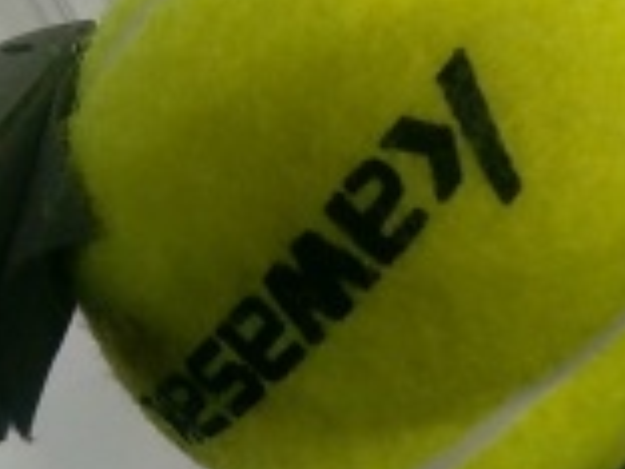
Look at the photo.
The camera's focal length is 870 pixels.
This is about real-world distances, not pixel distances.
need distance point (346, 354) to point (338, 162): 0.016 m
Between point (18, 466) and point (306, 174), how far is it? 0.184 m
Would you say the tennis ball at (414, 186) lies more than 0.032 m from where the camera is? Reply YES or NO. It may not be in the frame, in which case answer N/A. YES
